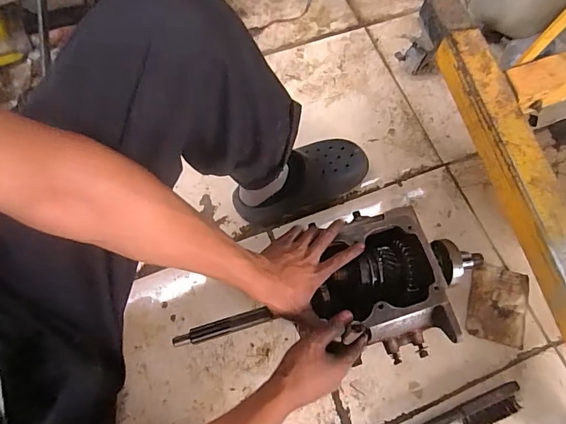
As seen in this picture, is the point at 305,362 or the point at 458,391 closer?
the point at 305,362

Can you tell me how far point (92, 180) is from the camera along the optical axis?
31.5 centimetres

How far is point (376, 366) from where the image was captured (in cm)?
73.0

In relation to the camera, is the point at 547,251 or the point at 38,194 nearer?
the point at 38,194

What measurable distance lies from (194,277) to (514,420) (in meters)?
0.624

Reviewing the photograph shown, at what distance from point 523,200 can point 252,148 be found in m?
0.466

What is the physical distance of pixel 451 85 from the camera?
2.671 ft

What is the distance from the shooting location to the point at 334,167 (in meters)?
0.803

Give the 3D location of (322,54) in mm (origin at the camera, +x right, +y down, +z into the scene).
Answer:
(94, -368, 973)

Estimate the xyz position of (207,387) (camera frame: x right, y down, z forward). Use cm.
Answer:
(-12.6, 29.7, 71.7)

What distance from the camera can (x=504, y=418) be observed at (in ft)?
2.279

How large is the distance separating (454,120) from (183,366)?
749mm

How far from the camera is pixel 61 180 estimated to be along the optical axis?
11.79 inches

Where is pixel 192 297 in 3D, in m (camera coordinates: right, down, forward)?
(-0.166, 0.159, 0.788)

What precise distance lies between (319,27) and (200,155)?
0.664 metres

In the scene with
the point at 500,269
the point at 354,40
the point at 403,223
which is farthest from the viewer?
the point at 354,40

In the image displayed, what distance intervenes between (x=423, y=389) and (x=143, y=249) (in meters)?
0.576

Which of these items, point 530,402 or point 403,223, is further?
point 530,402

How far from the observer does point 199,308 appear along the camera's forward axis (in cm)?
77.8

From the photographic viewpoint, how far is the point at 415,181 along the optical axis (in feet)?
2.839

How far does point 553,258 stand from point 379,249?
293 mm

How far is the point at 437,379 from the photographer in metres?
0.718

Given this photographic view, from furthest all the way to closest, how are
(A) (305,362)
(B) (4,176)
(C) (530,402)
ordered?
(C) (530,402)
(A) (305,362)
(B) (4,176)
